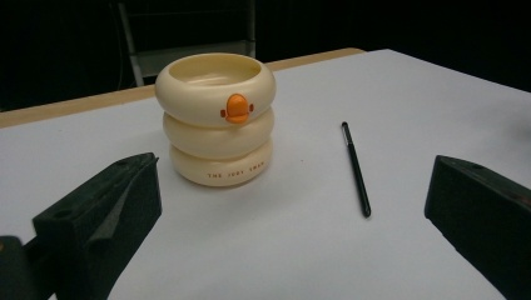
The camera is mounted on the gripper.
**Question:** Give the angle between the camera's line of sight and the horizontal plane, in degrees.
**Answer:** 36 degrees

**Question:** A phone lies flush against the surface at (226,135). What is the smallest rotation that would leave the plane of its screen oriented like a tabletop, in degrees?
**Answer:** 75 degrees

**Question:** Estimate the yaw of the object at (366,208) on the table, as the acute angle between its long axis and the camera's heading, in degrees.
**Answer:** 4 degrees

